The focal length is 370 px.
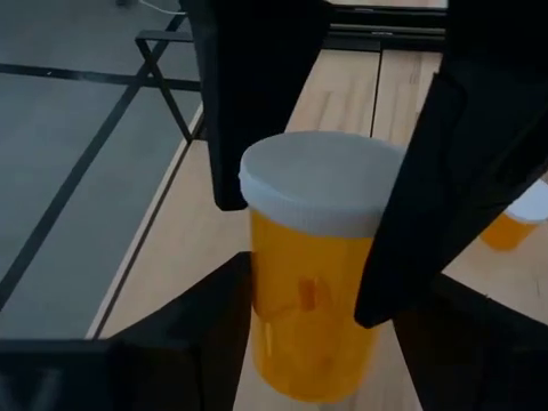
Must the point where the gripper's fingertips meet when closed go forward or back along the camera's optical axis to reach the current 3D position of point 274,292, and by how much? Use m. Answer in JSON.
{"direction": "back", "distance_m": 0.020}

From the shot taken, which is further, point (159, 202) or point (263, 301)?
point (159, 202)

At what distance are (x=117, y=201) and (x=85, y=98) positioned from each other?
29.78 inches

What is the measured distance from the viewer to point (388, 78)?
495 mm

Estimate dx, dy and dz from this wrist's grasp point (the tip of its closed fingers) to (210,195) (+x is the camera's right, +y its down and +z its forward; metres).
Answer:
(-0.080, -0.030, 0.275)

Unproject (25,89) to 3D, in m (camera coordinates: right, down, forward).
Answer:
(-1.381, -0.645, 2.112)

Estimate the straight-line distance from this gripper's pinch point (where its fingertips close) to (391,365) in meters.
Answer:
0.253

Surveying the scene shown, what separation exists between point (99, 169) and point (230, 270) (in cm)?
179.1

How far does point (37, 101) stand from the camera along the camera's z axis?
6.690ft

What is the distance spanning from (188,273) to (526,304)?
0.309 m

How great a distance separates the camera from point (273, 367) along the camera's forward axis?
0.341 ft

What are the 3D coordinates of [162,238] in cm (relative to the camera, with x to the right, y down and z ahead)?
(-10.8, 3.2, 36.6)

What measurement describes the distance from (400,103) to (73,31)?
261.7 cm

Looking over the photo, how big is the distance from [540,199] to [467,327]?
30.1 cm

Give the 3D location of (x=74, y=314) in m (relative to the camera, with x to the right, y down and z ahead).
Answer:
(-0.707, 0.388, 1.335)

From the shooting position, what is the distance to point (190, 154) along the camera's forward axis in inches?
16.42

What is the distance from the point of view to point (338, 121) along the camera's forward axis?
1.529 feet

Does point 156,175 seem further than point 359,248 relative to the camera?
Yes

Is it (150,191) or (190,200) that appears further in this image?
(150,191)

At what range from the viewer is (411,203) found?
6.1 centimetres

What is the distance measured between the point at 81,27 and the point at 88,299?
191.5cm

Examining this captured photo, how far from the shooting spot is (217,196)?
114 mm

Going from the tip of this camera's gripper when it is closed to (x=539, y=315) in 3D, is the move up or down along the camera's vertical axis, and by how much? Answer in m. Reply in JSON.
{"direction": "down", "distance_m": 0.078}

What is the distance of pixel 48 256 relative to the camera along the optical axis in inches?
58.62

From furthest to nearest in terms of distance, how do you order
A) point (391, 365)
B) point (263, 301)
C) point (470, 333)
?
point (391, 365) > point (263, 301) > point (470, 333)

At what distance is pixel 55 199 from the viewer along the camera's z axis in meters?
1.645

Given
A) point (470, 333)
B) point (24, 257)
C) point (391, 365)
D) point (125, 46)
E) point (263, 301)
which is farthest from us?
point (125, 46)
